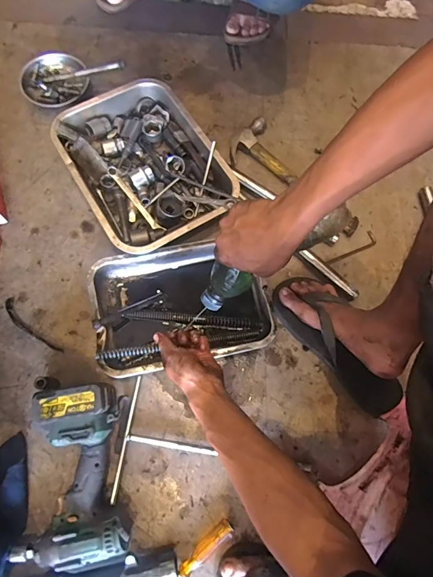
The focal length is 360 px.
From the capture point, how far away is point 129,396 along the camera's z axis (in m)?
0.619

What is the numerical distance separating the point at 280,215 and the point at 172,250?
33.8cm

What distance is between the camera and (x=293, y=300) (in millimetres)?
645

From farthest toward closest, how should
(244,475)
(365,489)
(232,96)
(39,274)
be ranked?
(232,96) → (39,274) → (365,489) → (244,475)

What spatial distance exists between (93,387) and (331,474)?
1.353 feet

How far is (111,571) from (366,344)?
19.70 inches

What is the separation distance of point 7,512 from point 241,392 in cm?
40.0

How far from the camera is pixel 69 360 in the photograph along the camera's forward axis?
633mm

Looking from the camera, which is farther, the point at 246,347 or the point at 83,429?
the point at 246,347

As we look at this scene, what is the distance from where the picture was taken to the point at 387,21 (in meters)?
0.965

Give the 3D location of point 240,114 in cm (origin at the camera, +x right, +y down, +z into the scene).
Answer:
(5.5, -39.4, 81.4)

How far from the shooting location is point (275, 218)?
1.177ft

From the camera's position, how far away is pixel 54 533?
1.665 ft

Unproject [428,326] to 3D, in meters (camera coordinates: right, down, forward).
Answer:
(0.184, 0.033, 0.311)

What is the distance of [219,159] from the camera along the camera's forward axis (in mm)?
699

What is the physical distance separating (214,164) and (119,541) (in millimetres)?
655

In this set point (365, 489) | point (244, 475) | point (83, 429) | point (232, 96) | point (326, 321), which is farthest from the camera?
point (232, 96)

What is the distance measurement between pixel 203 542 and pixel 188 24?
1141mm

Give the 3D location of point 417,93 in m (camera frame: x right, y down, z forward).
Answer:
(0.139, -0.135, 0.249)

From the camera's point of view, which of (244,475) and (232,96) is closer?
(244,475)

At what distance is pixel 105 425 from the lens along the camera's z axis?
1.806 feet

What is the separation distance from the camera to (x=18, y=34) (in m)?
0.895

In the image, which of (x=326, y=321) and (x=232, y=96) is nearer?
(x=326, y=321)
